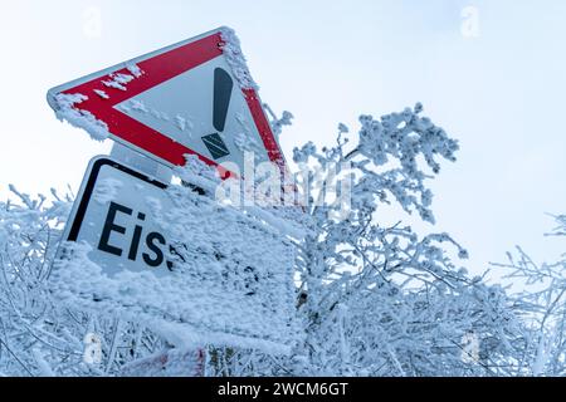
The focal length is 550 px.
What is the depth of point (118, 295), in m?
1.278
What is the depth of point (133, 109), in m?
1.541
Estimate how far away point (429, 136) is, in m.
2.376
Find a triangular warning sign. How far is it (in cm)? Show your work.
Location: (176, 103)
Edge pixels: (48, 93), (262, 111)
Span in pixels = √((262 − 48)² + (111 − 93)²) = 215 px
Actual span ≈ 65.0 cm
Depth = focal length × actual span ÷ span in pixels = 550 × 65.0 ÷ 215 = 166.3 cm
